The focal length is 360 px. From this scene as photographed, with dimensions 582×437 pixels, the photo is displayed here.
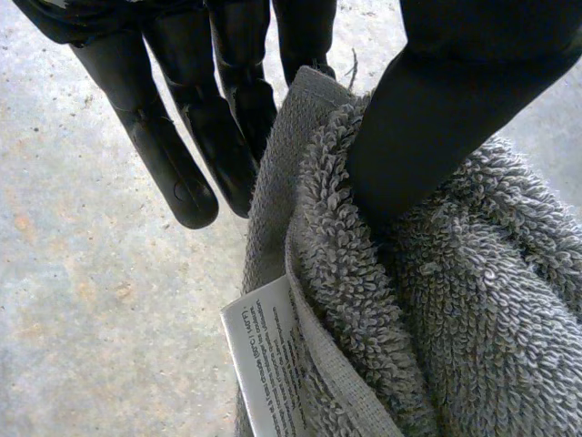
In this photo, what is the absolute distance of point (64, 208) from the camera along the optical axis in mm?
607

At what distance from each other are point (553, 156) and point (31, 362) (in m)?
1.027

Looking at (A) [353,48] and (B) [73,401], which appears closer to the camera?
(B) [73,401]

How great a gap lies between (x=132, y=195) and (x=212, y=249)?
17.0 cm

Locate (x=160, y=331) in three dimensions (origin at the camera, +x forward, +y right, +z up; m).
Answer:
(0.615, -0.227, -0.191)

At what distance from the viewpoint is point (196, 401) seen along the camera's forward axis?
61.7 centimetres

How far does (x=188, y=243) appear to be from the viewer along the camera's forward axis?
63.8 centimetres

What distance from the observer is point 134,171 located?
2.082ft

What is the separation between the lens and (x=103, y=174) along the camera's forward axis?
0.625m

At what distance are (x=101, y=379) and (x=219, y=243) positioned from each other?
29.7cm

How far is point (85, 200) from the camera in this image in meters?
0.616

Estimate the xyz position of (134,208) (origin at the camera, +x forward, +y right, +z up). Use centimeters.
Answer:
(62.8, -27.8, 2.2)

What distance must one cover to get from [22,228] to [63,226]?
6.2 centimetres

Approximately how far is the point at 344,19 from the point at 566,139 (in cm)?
52.3

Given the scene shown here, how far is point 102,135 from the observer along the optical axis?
2.080 ft

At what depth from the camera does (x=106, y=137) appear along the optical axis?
634 mm

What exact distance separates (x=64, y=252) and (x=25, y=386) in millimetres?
217

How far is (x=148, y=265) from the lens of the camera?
2.041 feet

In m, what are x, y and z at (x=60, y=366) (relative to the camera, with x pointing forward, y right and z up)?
(0.579, -0.379, -0.237)
